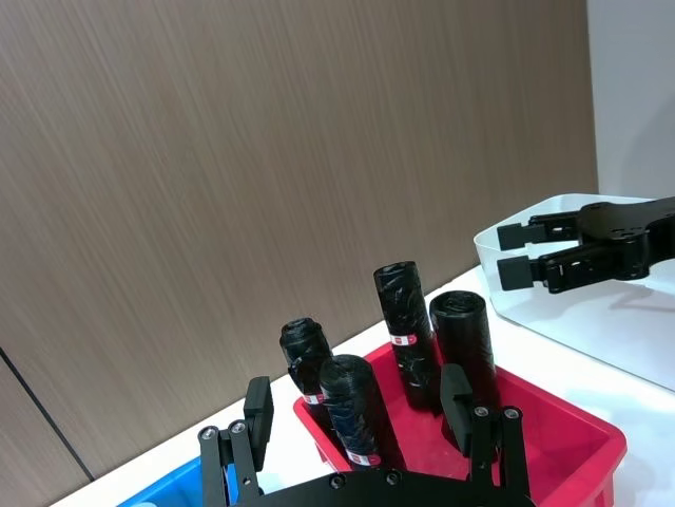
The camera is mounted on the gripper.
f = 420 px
Judging by depth only, is pixel 80,23 nearer to the viewer than pixel 327,192?
yes
which is nearer, pixel 240,455 or pixel 341,192
pixel 240,455
What depth does the camera see pixel 70,110 at (centimeters)?
~43.9 centimetres
how far between pixel 70,110 and pixel 240,455
Report lengths in centimeters.
~44.5 centimetres
